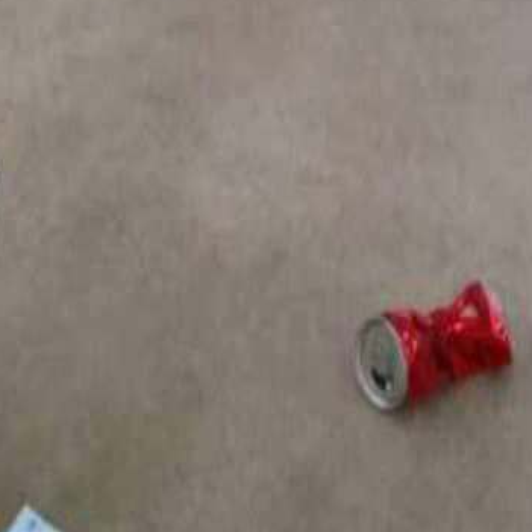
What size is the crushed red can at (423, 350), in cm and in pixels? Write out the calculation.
Real span ≈ 12.0 cm
Opposite edges: (356, 373), (505, 323)
Span in the image = √((505 − 356)² + (373 − 323)²) = 157 px
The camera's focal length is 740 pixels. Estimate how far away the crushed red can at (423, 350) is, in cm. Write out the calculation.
Depth = focal length × real span ÷ span in the image = 740 × 12.0 ÷ 157 = 56.6 cm
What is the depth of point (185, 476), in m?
0.532
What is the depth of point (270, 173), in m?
0.792
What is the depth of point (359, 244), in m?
0.713
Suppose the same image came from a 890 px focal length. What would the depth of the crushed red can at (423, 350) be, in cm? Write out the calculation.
Depth = focal length × real span ÷ span in the image = 890 × 12.0 ÷ 157 = 68.0 cm
